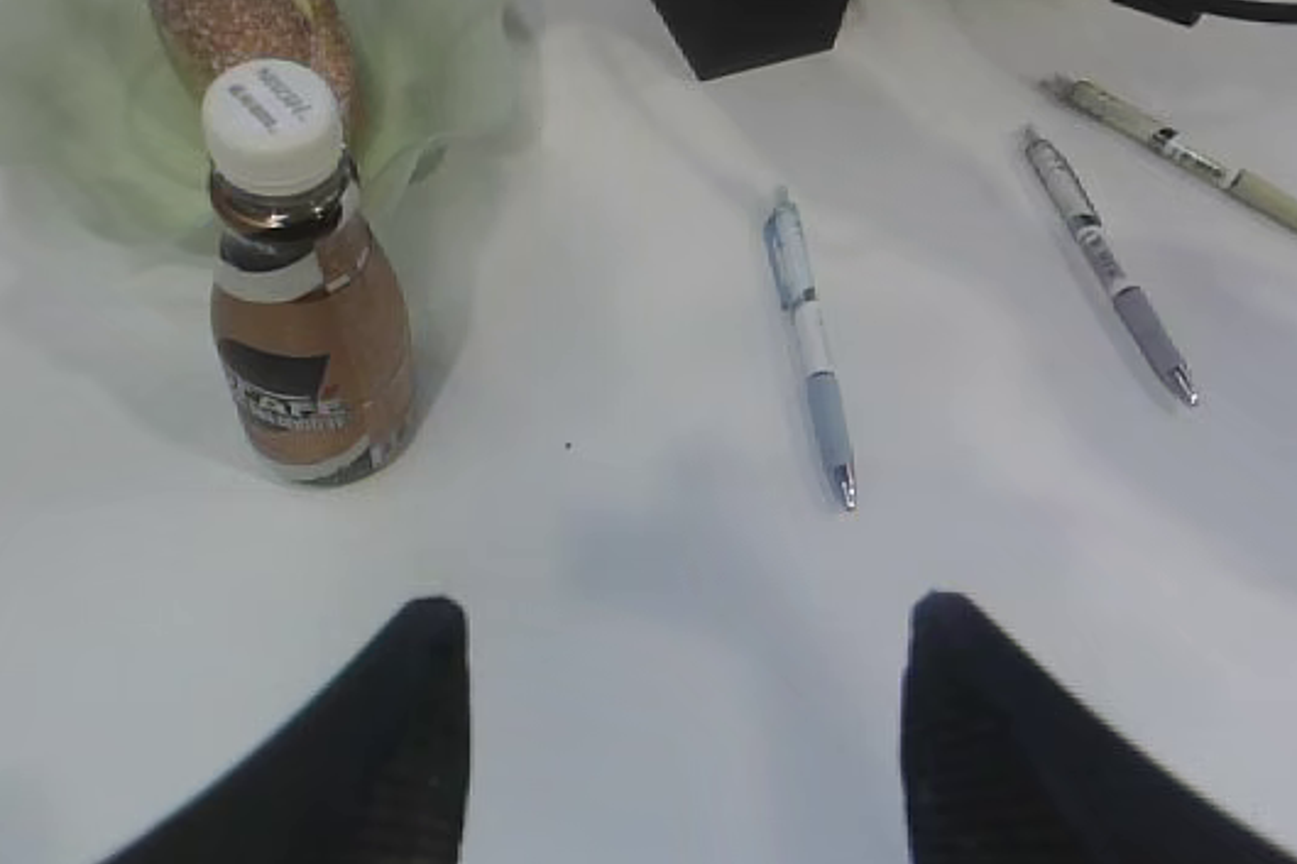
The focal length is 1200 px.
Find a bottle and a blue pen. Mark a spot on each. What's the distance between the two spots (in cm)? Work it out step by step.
Bottle: pixel (307, 294), depth ≈ 33.1 cm
Blue pen: pixel (786, 233), depth ≈ 49.2 cm
Offset across the image ≈ 15.2 cm
Depth offset = 49.2 - 33.1 = 16.1 cm
Straight-line distance = √(offset across the image² + depth offset²) = √(15.2² + 16.1²) = 22.1 cm
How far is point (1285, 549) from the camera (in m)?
0.461
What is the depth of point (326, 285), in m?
0.331
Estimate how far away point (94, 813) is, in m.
0.357
